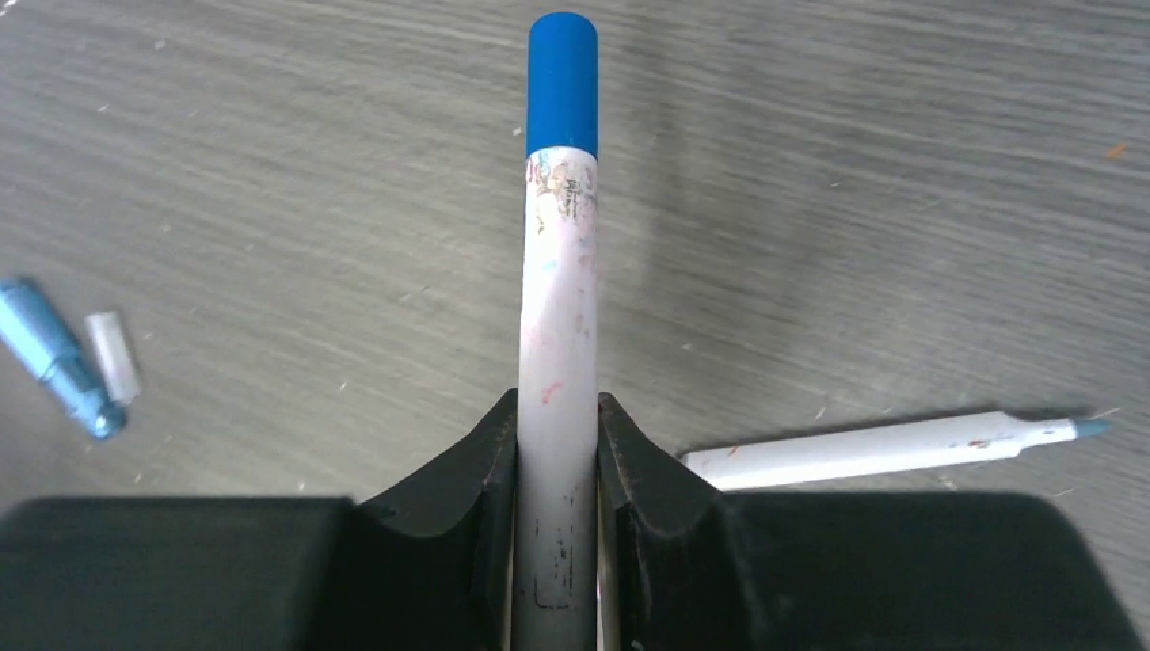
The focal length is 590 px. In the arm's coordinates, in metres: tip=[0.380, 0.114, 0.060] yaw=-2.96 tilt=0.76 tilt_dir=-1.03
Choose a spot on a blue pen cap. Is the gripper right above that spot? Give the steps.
Blue pen cap: pixel (564, 40)
Going straight down, the gripper lands at: (601, 365)
Error right in the image ≈ 0.005 m, after correcting for the viewing angle (in raw pixels, the point is left of the landing spot)
Error up in the image ≈ 0.083 m
Image right, in the arm's axes = (cos(yaw), sin(yaw)) = (cos(-2.96), sin(-2.96)) = (-0.984, -0.181)
Image up, in the arm's axes = (-sin(yaw), cos(yaw)) = (0.181, -0.984)
Move = error right × image right + error up × image up = 0.005 × (-0.984, -0.181) + 0.083 × (0.181, -0.984) = (0.010, -0.083) m
Goal = tip + move = (0.380, 0.114) + (0.010, -0.083) = (0.390, 0.031) m
Length of the move = √(0.010² + (-0.083)²) = 0.084 m
Lined up (within 0.02 m)? 0.084 ≥ 0.02, so no
